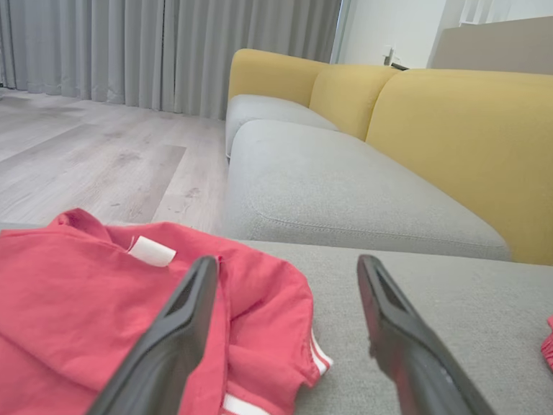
Question: From the garment at 68,302, how far is the surface at 440,117? Answer in m. Leave out the unit.
Answer: 1.16

Question: From the surface at 263,170, how far is the surface at 30,104? Answer in m. Leave out the unit.
Answer: 2.69

Question: From the surface at 497,148, how far is the surface at 296,47? Answer in m. Leave out the unit.
Answer: 2.87

Question: From the surface at 75,151, how far is the surface at 225,51? Answer in m. Leave out the unit.
Answer: 1.94

Question: Need to know if the garment at 68,302 is further from the camera than the surface at 497,148.
Answer: No

Question: Which is the closer of the two, the surface at 440,117 or the surface at 296,47?
Answer: surface at 440,117

Question: From where this photo was taken, how far away is the surface at 263,170? Answer in m. Leave out the unit.
Answer: 0.81

Question: So how far away from us is the surface at 225,51 in this picture? Answer in m. Leave out the unit.
Answer: 3.30

